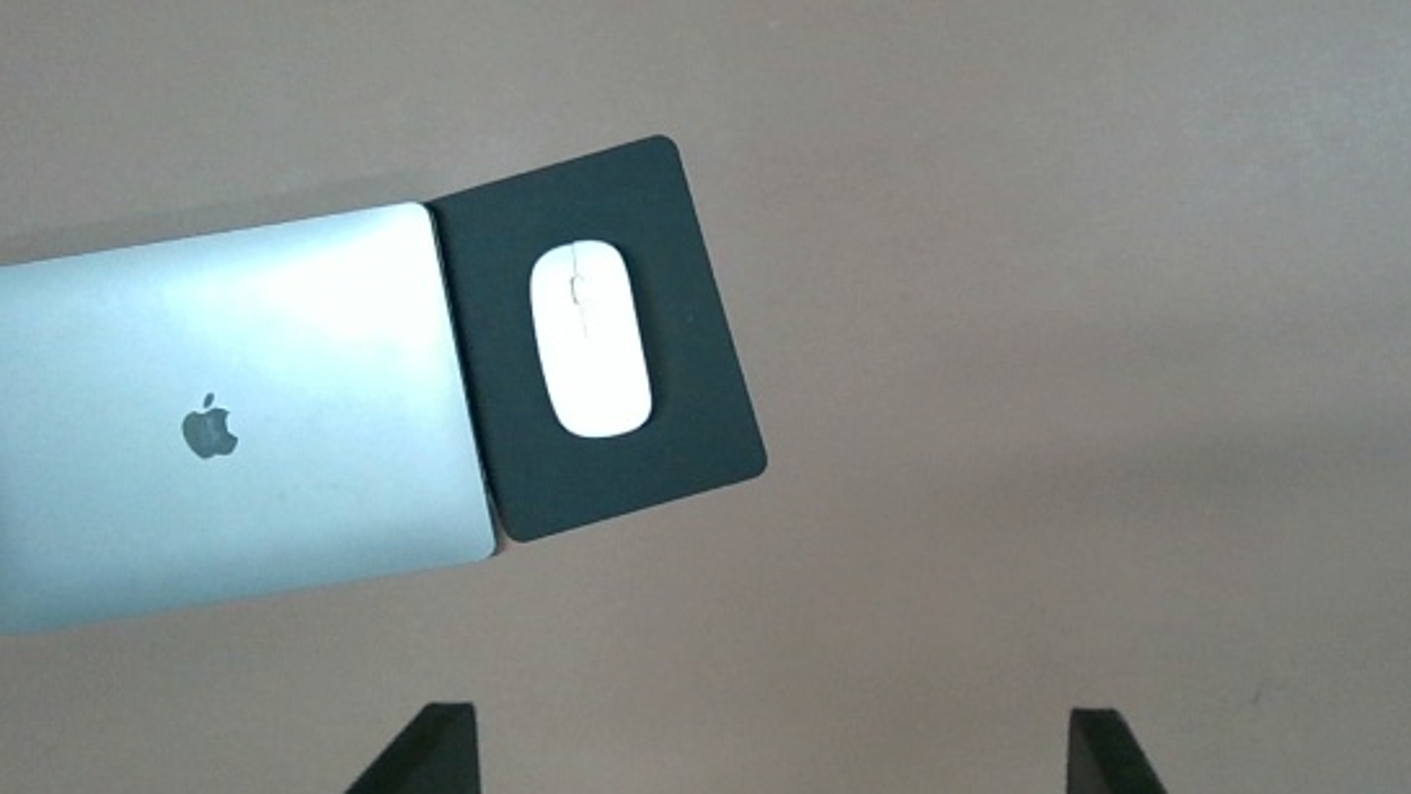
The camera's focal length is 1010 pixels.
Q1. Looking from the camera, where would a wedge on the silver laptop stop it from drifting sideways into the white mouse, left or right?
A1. right

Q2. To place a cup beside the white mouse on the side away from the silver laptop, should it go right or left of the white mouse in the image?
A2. right

